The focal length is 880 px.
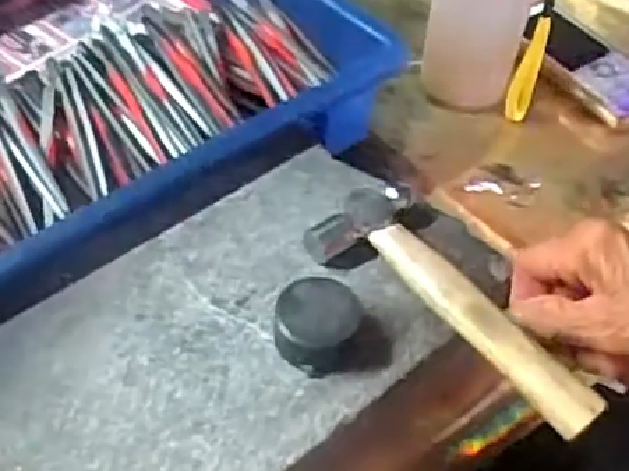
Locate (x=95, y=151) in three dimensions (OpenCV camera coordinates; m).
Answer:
(-0.115, -0.044, 0.463)

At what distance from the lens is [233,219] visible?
0.438m

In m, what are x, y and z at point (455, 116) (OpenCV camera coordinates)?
(0.095, -0.080, 0.588)

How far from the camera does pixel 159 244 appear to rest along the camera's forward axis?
42.4 centimetres

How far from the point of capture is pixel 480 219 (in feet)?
1.732

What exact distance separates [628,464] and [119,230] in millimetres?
303

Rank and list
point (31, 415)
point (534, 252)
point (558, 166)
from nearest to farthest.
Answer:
point (31, 415), point (534, 252), point (558, 166)

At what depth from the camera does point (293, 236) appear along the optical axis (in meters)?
0.431

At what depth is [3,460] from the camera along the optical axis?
34.5 centimetres

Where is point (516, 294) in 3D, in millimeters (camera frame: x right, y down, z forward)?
(99, 29, 428)

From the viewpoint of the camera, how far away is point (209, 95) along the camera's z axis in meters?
0.500

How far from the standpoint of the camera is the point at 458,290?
1.308 feet

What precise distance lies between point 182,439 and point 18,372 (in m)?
0.077

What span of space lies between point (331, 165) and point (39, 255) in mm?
155

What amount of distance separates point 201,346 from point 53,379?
63 millimetres

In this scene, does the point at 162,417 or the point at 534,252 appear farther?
the point at 534,252

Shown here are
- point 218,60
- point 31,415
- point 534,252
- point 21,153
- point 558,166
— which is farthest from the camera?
point 558,166

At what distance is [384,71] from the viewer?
1.667 ft

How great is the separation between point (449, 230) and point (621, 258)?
0.303 ft

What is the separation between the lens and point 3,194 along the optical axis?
0.440 metres

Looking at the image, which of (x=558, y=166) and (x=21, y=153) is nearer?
(x=21, y=153)

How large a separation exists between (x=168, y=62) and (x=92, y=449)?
24.2cm

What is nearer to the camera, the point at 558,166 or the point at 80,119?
the point at 80,119
